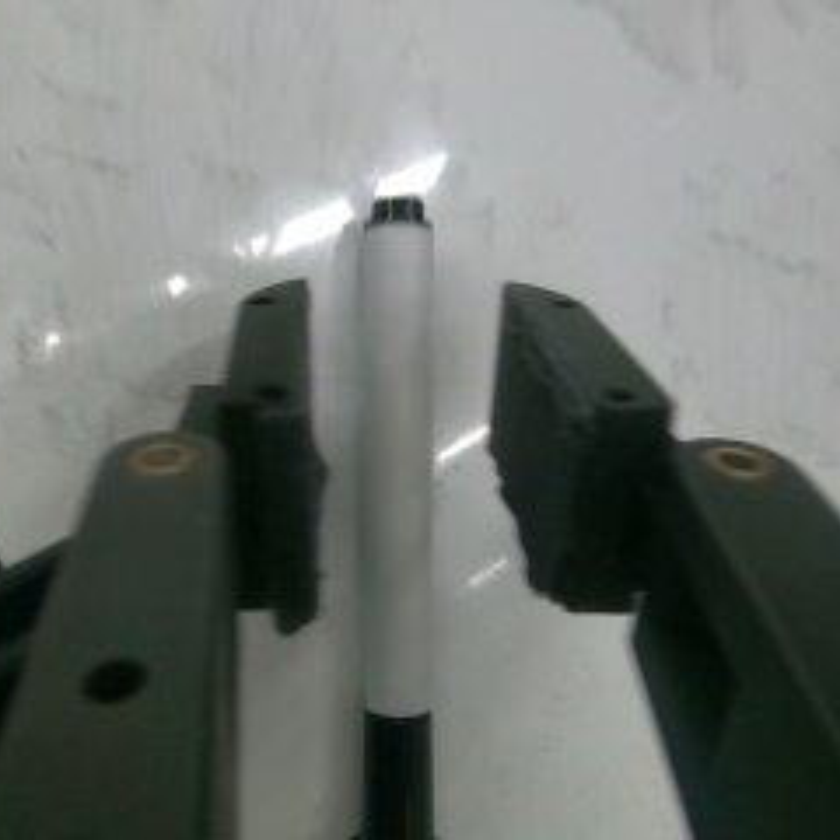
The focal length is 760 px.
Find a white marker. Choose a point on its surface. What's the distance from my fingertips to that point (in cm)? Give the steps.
Where the fingertips would meet: at (390, 387), depth ≈ 10.8 cm
White marker: at (397, 456), depth ≈ 11.2 cm
Forward = object depth - fingertip depth = 11.2 - 10.8 = 0.4 cm
Right of the fingertips ≈ 0.1 cm
Down from the fingertips ≈ 1.0 cm
Straight-line distance = sqrt(forward^2 + right^2 + down^2) = sqrt(0.4^2 + 0.1^2 + 1.0^2) = 1.1 cm
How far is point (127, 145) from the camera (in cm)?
10.7
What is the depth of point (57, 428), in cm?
10.2
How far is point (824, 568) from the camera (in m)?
0.06
